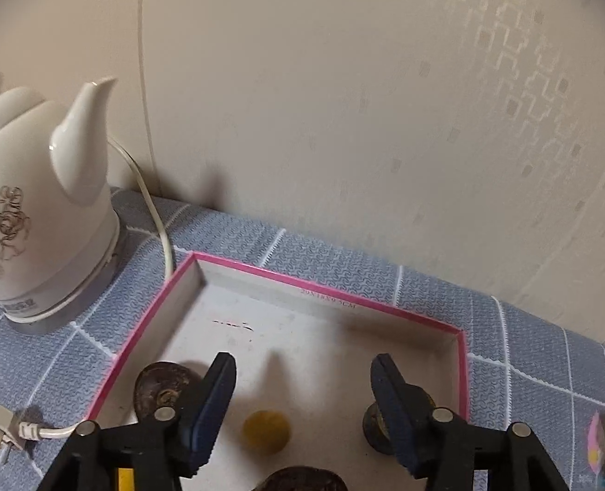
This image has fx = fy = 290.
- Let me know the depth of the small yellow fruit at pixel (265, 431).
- Depth: 4.7 inches.
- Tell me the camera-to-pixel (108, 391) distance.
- Pixel (108, 391) sits about 4.3 inches away.
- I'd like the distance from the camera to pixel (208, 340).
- It's 6.5 inches away.
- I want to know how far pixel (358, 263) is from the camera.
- Maybe 9.2 inches.
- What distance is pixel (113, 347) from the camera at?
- 5.9 inches or so.
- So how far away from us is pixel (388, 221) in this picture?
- About 8.9 inches from the camera.
